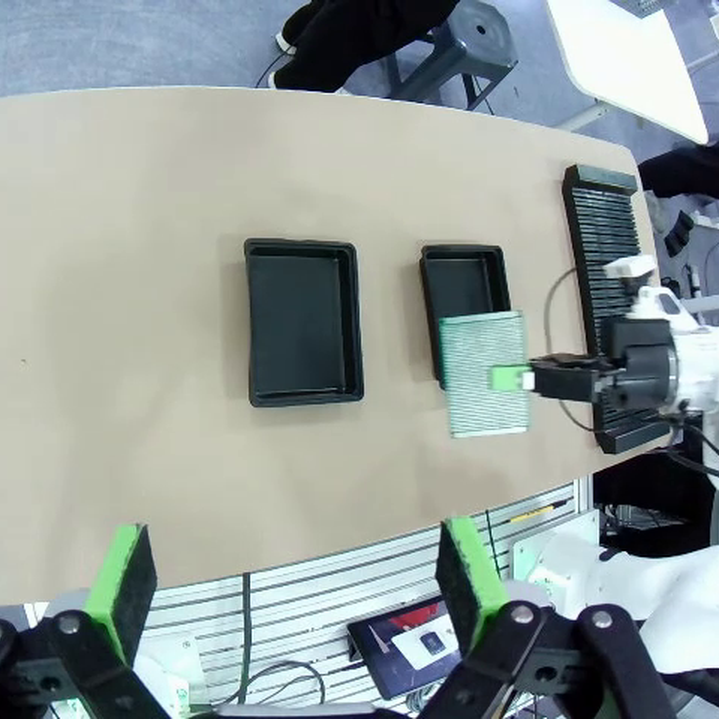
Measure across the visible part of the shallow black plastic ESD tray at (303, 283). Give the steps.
Physical size ≈ 12.8 cm
Edge pixels: (251, 323), (359, 320)
Size in pixels = √((359 - 251)² + (323 - 320)²) = 108 px
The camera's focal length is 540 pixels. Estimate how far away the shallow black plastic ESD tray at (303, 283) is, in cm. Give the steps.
Depth = focal length · physical size / size in pixels = 540 · 12.8 / 108 = 64.0 cm
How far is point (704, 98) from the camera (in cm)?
244.1
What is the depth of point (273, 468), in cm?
62.6
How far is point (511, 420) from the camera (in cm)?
50.3
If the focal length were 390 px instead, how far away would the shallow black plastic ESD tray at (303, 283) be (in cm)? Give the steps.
Depth = focal length · physical size / size in pixels = 390 · 12.8 / 108 = 46.2 cm
